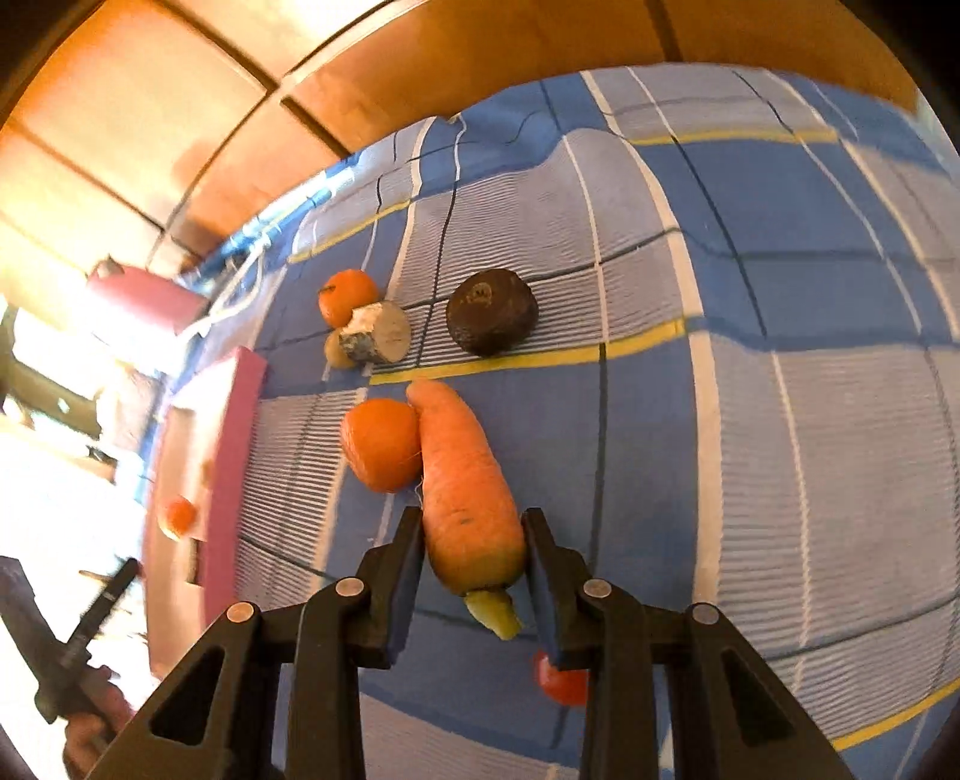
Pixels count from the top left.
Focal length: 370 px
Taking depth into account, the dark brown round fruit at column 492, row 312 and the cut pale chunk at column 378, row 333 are six centimetres apart.
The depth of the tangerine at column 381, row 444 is fourteen centimetres.
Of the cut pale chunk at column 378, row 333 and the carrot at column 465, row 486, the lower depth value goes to the carrot.
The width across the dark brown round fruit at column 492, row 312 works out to four centimetres.
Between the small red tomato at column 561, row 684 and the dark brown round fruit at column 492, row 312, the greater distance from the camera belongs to the dark brown round fruit.
